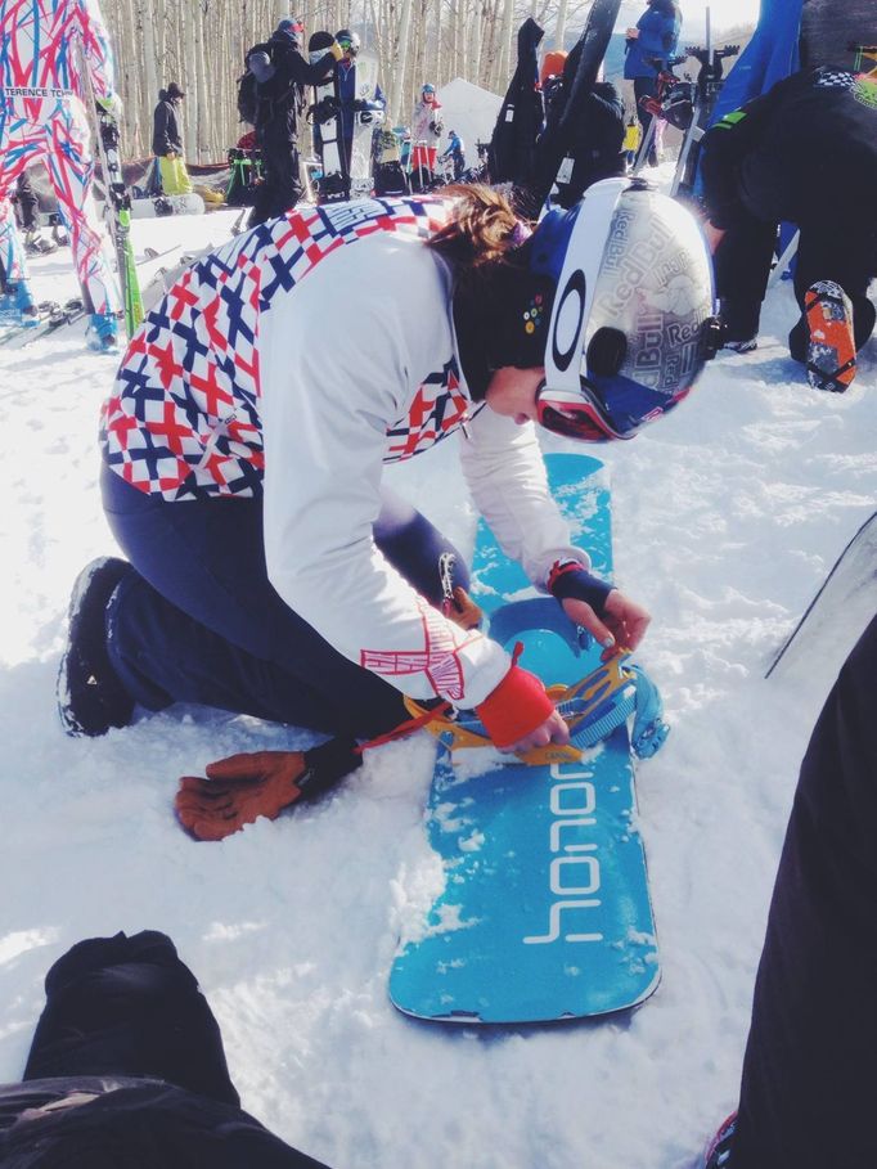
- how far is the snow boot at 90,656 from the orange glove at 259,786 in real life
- Looks like 0.34 metres.
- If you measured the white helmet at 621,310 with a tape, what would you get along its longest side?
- Somewhere around 0.27 metres.
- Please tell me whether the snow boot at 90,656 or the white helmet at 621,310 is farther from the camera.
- The snow boot is the more distant one.
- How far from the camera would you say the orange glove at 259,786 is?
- Maybe 1.61 metres.
